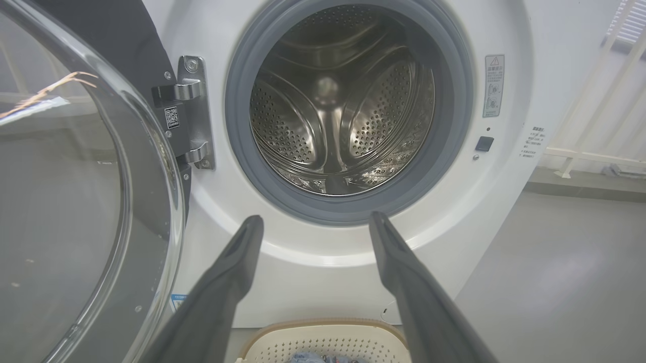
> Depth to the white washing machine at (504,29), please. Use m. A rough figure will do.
0.27 m
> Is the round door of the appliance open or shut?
The round door is open.
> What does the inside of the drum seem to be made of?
The drum seems to be made of shiny metal.
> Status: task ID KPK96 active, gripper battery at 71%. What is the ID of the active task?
KPK96
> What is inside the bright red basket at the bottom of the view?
The basket is cream rather than red, and it has some bluish fabric-like material in it.
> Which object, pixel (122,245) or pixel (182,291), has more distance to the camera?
pixel (182,291)
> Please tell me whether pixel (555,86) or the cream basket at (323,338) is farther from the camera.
the cream basket at (323,338)
